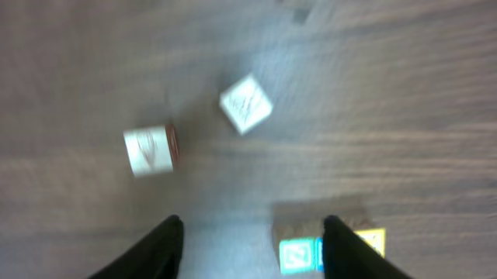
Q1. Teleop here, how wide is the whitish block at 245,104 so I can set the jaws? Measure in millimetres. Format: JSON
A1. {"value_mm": 31}

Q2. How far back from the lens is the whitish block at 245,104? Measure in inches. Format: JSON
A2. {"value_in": 7.3}

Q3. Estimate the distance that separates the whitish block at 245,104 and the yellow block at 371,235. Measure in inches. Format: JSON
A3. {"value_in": 6.0}

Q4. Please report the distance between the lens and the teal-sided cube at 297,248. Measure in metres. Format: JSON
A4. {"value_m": 0.204}

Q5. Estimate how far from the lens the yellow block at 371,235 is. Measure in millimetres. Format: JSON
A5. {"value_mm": 211}

